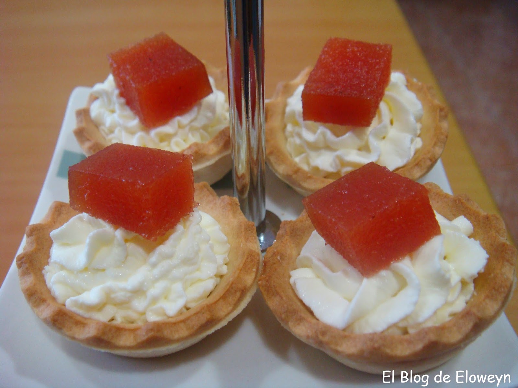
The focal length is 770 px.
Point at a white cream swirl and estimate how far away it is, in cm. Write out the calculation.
Position in the image: (392, 286)
Edges: (299, 297), (483, 269)
Apparent span = √((483 − 299)² + (297 − 269)²) = 186 px
Real span ≈ 3.8 cm
Distance = focal length × real span / apparent span = 770 × 3.8 / 186 = 15.7 cm
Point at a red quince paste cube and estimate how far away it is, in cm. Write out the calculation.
Position in the image: (373, 217)
Edges: (305, 209), (438, 223)
Apparent span = √((438 − 305)² + (223 − 209)²) = 134 px
Real span ≈ 2.8 cm
Distance = focal length × real span / apparent span = 770 × 2.8 / 134 = 16.1 cm
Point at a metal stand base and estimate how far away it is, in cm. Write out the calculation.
Position in the image: (268, 230)
Edges: (262, 251), (272, 212)
Apparent span = √((272 − 262)² + (251 − 212)²) = 40 px
Real span ≈ 1.0 cm
Distance = focal length × real span / apparent span = 770 × 1.0 / 40 = 19.2 cm
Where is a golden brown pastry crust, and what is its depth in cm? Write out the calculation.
Position in the image: (159, 329)
Edges: (28, 300), (258, 274)
Apparent span = √((258 − 28)² + (300 − 274)²) = 231 px
Real span ≈ 4.9 cm
Distance = focal length × real span / apparent span = 770 × 4.9 / 231 = 16.3 cm
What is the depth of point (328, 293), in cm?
16.3
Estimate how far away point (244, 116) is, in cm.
17.0
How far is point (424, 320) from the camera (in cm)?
15.4
